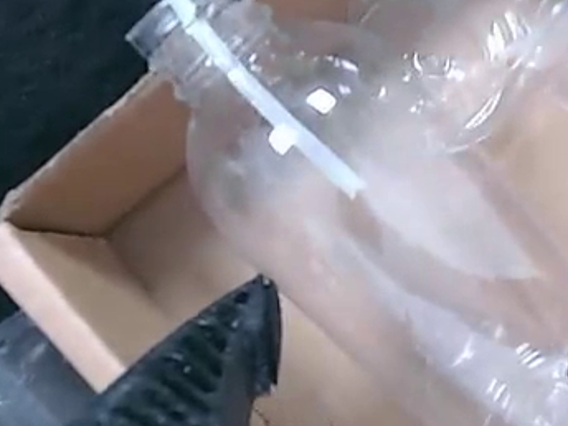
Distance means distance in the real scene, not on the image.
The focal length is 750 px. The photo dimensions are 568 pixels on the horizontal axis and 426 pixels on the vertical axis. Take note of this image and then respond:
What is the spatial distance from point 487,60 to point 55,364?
4.64 inches

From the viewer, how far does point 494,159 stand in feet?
0.566

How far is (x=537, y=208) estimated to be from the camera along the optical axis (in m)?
0.172

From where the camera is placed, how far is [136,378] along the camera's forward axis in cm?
10.5

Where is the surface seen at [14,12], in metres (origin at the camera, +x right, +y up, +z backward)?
(-0.063, 0.047, -0.182)

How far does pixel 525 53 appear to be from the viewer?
17.2cm

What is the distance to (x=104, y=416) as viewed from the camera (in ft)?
0.324

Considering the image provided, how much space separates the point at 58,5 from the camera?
0.597 feet

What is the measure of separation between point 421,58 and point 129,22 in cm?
7.0

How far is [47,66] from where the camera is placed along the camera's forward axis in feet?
0.593

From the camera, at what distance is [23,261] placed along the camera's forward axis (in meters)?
0.122

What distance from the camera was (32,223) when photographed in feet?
0.450

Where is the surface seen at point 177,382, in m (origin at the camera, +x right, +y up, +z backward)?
(-0.014, -0.023, -0.105)

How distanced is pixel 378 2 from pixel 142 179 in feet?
0.214

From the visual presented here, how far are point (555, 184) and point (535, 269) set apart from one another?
0.023 metres

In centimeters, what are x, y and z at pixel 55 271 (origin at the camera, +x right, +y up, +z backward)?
(-3.8, -1.0, -12.8)

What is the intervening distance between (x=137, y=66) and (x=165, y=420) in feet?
0.340

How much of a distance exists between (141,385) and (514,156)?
0.353ft
